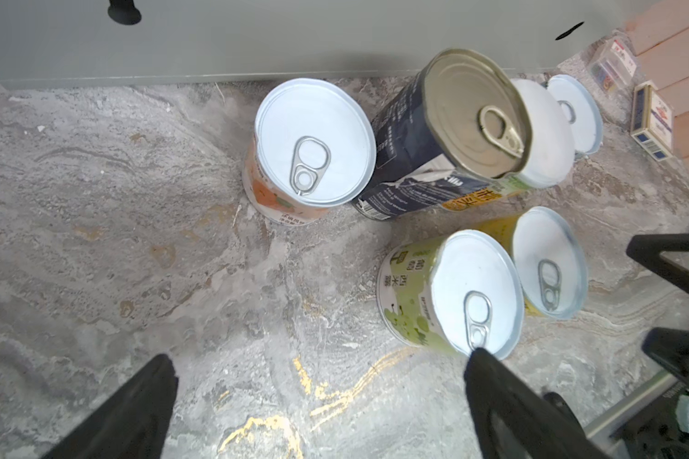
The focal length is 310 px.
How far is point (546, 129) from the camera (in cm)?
21.6
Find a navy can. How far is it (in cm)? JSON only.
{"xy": [452, 129], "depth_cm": 15.9}
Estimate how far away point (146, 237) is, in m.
0.192
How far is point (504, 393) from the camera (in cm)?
7.5
